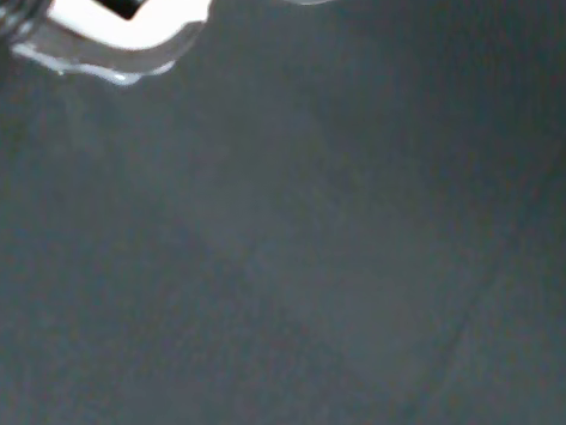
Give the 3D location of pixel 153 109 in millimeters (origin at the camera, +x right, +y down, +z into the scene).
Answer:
(-58, -46, 328)

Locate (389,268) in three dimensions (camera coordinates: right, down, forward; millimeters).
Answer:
(54, 29, 369)

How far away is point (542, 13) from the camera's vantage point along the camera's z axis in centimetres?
43.7

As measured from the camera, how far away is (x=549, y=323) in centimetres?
40.8

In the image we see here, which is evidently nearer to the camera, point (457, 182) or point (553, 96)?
point (457, 182)

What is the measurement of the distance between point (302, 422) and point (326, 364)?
29 mm

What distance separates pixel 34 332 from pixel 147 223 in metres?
0.065

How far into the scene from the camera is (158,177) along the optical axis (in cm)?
32.5

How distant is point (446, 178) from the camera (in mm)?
392

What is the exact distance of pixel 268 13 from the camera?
359 mm

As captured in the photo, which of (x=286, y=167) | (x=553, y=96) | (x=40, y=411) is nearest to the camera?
(x=40, y=411)

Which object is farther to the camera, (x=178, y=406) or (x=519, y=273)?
(x=519, y=273)

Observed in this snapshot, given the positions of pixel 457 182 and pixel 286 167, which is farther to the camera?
pixel 457 182

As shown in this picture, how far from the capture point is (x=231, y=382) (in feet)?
1.072

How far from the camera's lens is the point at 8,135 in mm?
301

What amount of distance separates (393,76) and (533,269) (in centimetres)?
13.4

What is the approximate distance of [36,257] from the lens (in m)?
0.299

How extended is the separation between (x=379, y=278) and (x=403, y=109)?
3.58 inches

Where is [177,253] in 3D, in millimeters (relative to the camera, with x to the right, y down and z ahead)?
(-47, 18, 324)

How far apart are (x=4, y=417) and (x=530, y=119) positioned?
31.4 centimetres

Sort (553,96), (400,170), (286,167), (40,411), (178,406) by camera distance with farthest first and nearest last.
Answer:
(553,96) → (400,170) → (286,167) → (178,406) → (40,411)

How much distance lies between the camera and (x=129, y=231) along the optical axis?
12.46 inches

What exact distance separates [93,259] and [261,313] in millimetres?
80
